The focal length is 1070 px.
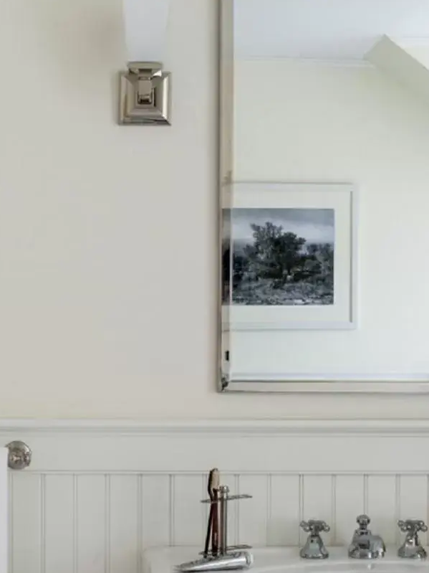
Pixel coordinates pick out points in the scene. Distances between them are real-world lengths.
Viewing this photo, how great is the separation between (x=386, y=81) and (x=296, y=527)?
0.83 m

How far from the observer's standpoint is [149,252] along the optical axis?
195cm

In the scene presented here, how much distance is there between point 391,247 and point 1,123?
29.3 inches

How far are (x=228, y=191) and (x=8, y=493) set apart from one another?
672mm

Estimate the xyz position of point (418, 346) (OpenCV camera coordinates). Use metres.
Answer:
(0.37, 0.11, 1.92)

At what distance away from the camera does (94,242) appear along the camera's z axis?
196 cm

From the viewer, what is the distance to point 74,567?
1.93 meters

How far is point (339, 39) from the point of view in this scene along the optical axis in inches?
76.8

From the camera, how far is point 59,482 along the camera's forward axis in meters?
1.93

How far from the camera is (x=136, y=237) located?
1.96 metres

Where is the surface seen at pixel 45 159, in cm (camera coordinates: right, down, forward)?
(-31, -23, 197)

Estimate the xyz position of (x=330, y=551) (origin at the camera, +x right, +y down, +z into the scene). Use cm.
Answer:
(20, 47, 186)

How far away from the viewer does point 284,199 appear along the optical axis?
194cm

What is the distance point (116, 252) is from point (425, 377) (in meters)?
0.61

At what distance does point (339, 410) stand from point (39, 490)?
1.85ft

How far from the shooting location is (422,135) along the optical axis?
6.36ft

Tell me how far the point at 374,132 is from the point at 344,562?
0.77m

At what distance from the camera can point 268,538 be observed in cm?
191
